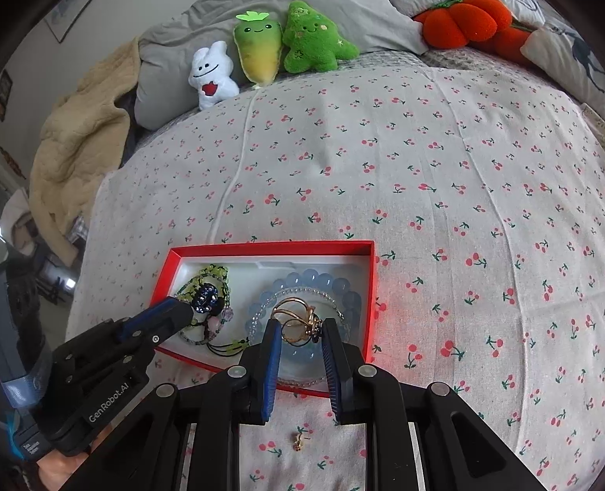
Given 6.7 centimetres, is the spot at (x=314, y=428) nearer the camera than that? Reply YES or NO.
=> NO.
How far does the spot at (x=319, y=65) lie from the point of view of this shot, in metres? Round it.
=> The spot at (x=319, y=65) sits about 0.41 metres away.
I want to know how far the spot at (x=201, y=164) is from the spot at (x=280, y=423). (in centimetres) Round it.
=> About 36 centimetres apart.
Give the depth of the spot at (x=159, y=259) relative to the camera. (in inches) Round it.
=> 11 inches.
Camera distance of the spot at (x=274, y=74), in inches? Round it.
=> Approximately 18 inches.
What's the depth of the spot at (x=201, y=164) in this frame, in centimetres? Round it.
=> The camera is 34 centimetres from the spot at (x=201, y=164).
